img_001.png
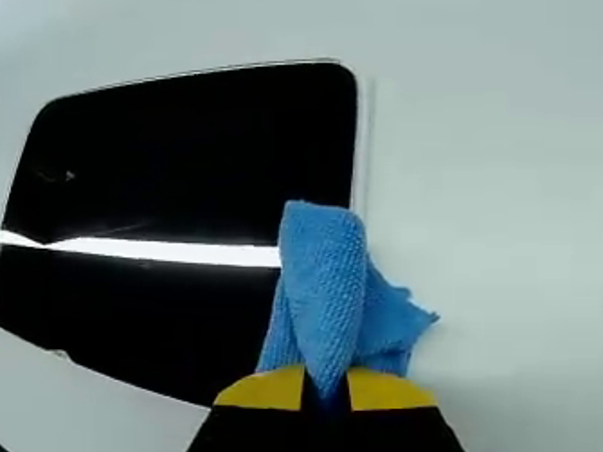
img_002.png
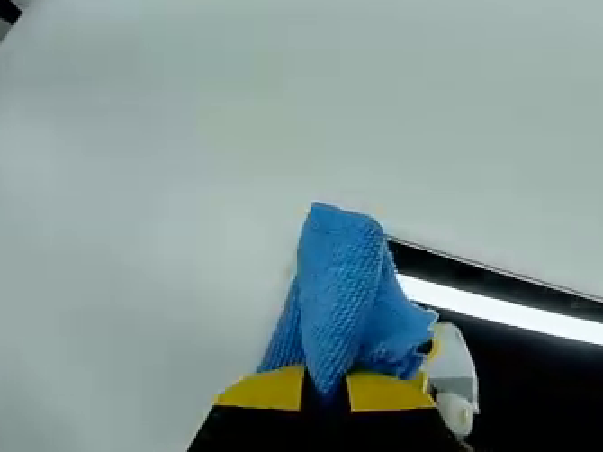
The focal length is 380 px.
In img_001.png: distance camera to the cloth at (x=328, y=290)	109 millimeters
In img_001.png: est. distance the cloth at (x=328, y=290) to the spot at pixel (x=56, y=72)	274 millimeters
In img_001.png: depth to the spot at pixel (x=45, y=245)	180 millimeters
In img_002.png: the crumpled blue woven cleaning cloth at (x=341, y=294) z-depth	109 millimeters
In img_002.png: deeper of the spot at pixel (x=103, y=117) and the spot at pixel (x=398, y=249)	The spot at pixel (x=103, y=117)
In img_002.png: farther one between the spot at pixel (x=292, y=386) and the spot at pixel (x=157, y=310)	The spot at pixel (x=157, y=310)
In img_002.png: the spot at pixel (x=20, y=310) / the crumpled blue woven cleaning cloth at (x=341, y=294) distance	221 millimeters
